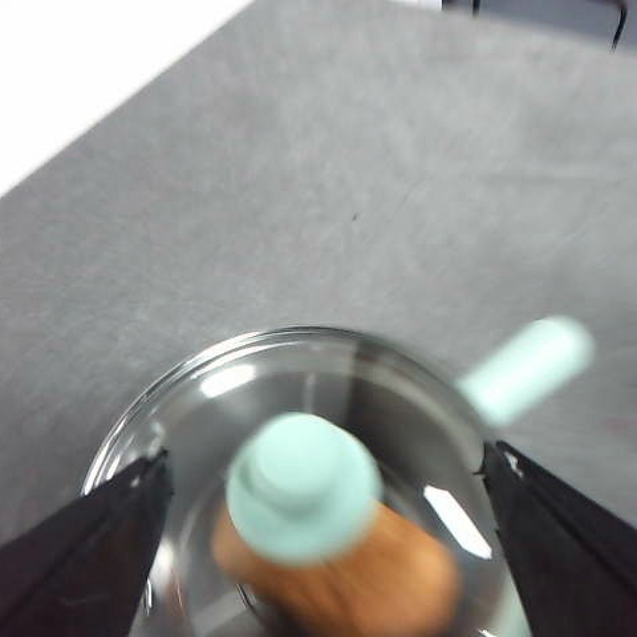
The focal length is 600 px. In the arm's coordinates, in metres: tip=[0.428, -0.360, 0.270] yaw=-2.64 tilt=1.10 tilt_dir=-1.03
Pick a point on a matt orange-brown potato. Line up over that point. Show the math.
Matt orange-brown potato: at (354, 576)
Spot straight below the gripper: (360, 624)
Gap right in the image ≈ -0.001 m
Gap up in the image ≈ 0.014 m
Image right, in the arm's axes = (cos(yaw), sin(yaw)) = (cos(-2.64), sin(-2.64)) = (-0.877, -0.481)
Image up, in the arm's axes = (-sin(yaw), cos(yaw)) = (0.481, -0.877)
Move = gap right × image right + gap up × image up = -0.001 × (-0.877, -0.481) + 0.014 × (0.481, -0.877) = (0.008, -0.012) m
Target = tip + move = (0.428, -0.360) + (0.008, -0.012) = (0.436, -0.372) m
Distance to move = √(0.008² + (-0.012)²) = 0.014 m
Already lined up (within 0.02 m)? 0.014 < 0.02, so yes
